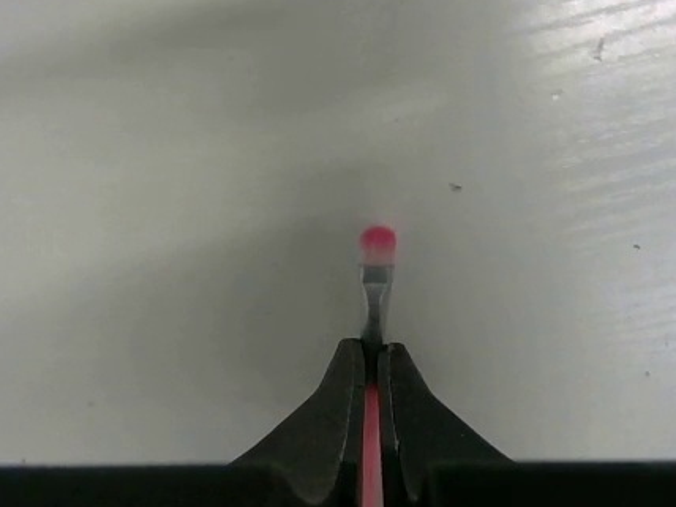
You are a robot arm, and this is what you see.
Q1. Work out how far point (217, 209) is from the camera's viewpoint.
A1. It's 15.2 centimetres away.

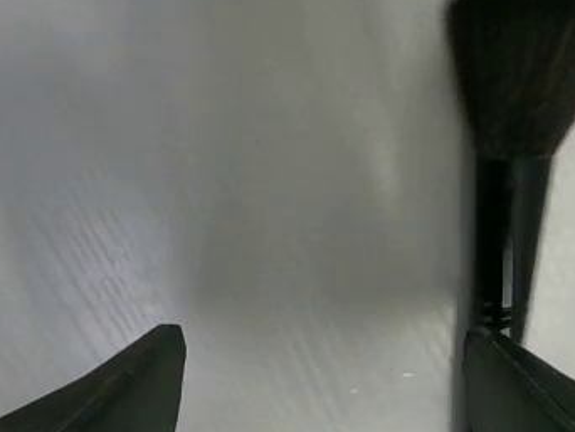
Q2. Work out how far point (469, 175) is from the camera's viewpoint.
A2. It's 16.0 centimetres away.

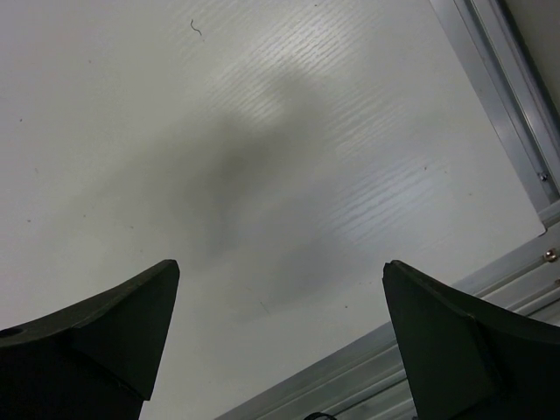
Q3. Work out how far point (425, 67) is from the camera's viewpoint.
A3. It's 22.1 centimetres away.

